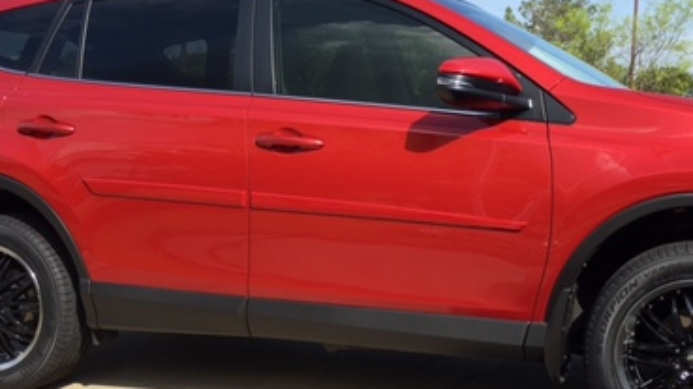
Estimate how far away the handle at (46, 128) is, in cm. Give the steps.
Edge pixels: (16, 129), (74, 129)
Actual span ≈ 21.5 cm
Apparent span = 74 − 16 = 58 px
Focal length ≈ 1010 px
Distance from the camera = focal length × actual span ÷ apparent span = 1010 × 21.5 ÷ 58 = 374.4 cm
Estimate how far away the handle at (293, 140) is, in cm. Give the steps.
Edge pixels: (255, 142), (323, 142)
Actual span ≈ 23.5 cm
Apparent span = 323 − 255 = 68 px
Distance from the camera = focal length × actual span ÷ apparent span = 1010 × 23.5 ÷ 68 = 349.0 cm
